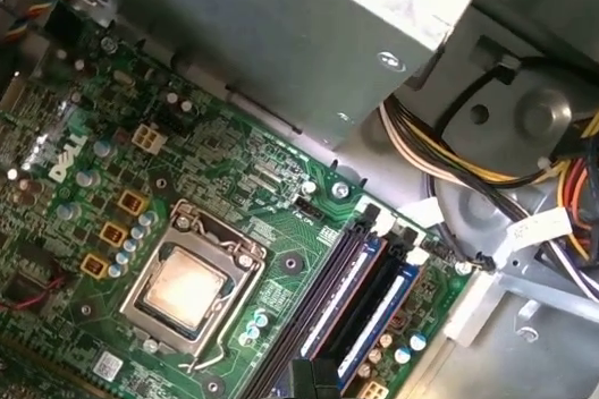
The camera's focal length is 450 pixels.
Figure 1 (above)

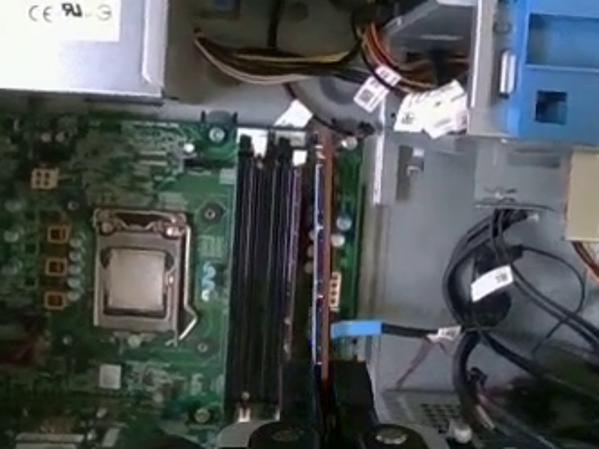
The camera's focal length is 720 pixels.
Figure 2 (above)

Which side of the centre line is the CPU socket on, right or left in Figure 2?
left

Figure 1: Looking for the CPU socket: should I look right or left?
left

